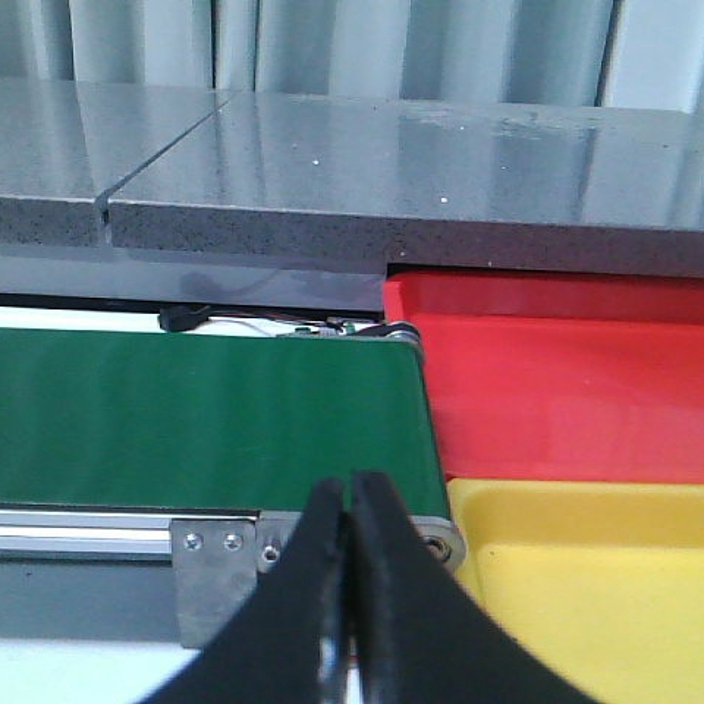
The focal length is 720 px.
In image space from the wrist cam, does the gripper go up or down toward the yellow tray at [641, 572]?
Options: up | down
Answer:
down
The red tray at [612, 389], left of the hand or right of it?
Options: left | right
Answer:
right
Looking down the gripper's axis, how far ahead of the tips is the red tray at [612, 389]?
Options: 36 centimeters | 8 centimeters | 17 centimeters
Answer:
36 centimeters
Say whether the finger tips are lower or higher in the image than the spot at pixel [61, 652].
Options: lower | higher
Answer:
higher
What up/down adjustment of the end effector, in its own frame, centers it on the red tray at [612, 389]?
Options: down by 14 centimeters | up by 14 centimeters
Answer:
down by 14 centimeters
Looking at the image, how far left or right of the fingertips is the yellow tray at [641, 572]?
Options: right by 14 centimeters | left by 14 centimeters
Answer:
right by 14 centimeters
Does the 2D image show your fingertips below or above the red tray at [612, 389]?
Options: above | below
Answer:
below
